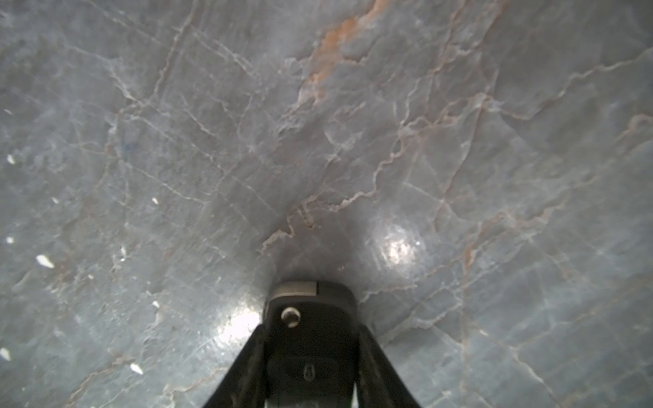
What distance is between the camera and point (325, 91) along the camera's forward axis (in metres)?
0.08

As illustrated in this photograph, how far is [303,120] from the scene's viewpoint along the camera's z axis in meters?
0.08

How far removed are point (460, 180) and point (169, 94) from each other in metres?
0.11

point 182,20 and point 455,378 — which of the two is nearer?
point 182,20

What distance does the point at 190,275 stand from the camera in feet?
0.30

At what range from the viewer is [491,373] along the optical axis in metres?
0.10

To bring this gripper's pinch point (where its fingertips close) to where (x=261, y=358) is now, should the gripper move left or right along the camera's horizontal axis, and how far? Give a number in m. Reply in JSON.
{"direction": "left", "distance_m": 0.018}

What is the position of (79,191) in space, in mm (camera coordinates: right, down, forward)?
(-89, -4, 86)

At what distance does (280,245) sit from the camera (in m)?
0.09

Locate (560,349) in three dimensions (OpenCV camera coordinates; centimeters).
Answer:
(10.2, 5.6, 9.5)

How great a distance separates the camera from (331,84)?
3.04 inches

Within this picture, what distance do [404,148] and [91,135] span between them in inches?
4.41

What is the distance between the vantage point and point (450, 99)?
0.254 ft

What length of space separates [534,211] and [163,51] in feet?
0.46

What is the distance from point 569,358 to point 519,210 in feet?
0.22

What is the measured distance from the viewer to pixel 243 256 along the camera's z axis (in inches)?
3.55

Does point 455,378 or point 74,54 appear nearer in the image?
point 74,54

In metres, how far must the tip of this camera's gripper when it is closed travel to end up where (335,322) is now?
0.02

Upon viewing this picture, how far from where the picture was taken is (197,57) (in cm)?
7.6

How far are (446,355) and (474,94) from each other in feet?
0.32

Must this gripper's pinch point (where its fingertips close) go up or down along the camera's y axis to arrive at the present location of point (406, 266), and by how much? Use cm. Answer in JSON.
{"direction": "up", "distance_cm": 2.8}

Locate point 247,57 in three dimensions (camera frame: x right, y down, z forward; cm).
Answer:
(-2.2, -4.6, 7.6)

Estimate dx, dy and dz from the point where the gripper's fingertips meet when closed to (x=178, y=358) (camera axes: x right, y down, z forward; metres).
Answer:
(-0.060, 0.012, 0.005)

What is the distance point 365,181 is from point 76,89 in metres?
0.10
